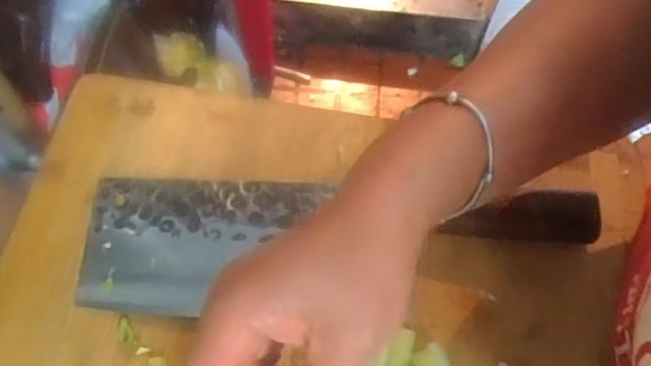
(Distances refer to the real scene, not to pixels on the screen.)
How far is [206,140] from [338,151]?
3.50 inches

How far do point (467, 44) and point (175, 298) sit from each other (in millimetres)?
1168

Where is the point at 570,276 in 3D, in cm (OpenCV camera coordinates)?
(15.1, 5.7, 36.5)

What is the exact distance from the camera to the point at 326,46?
4.580ft

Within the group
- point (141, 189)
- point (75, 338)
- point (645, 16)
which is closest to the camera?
point (645, 16)

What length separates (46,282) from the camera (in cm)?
35.2

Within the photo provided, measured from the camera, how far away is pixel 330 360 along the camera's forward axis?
22.6 cm

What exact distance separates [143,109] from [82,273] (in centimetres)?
11.9

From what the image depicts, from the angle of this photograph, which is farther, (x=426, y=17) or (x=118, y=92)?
(x=426, y=17)

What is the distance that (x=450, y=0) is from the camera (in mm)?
1350

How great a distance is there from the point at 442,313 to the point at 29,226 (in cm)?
26.0

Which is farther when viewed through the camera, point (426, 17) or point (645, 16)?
point (426, 17)

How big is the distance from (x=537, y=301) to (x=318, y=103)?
1079 millimetres

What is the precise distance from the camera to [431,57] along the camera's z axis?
4.594ft

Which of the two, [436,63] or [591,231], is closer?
[591,231]

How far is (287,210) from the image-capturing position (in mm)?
369

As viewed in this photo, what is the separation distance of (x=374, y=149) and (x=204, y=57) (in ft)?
1.953

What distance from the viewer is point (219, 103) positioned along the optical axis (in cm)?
41.2

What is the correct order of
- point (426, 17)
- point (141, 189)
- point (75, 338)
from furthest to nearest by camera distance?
point (426, 17) > point (141, 189) > point (75, 338)

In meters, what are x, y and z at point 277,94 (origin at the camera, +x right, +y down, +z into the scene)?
(-0.113, -0.207, 1.394)

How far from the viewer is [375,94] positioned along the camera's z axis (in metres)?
1.408

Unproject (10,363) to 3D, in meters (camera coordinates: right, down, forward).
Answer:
(-0.177, 0.101, 0.333)

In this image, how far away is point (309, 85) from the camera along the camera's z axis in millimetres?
1392
